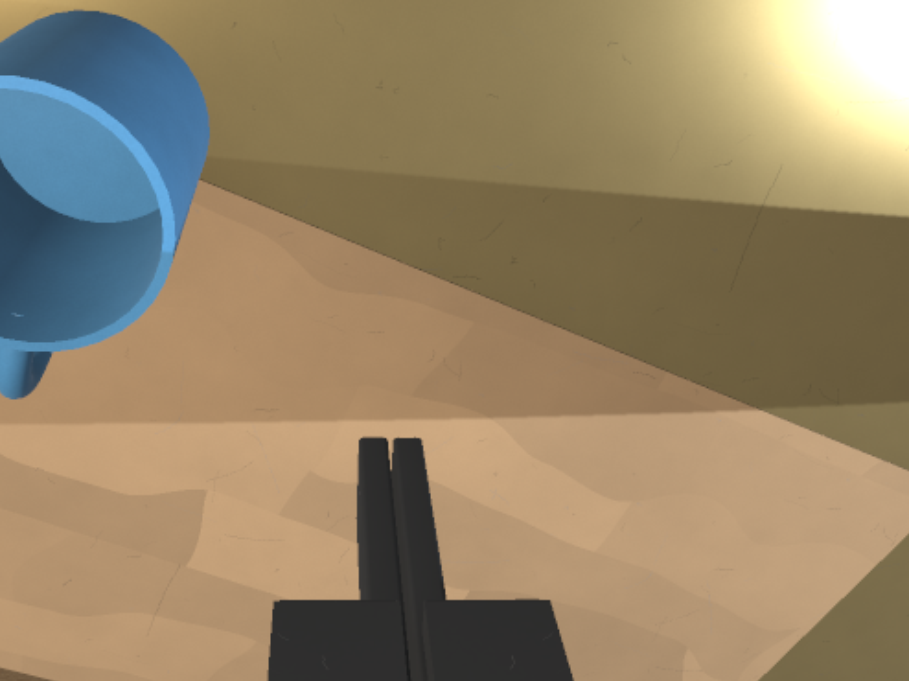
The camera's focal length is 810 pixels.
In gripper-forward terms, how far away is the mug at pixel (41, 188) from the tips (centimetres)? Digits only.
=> 15.4
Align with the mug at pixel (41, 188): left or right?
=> left
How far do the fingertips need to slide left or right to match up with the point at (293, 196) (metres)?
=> left 0.022
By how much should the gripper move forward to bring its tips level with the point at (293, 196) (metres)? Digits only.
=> 0.161
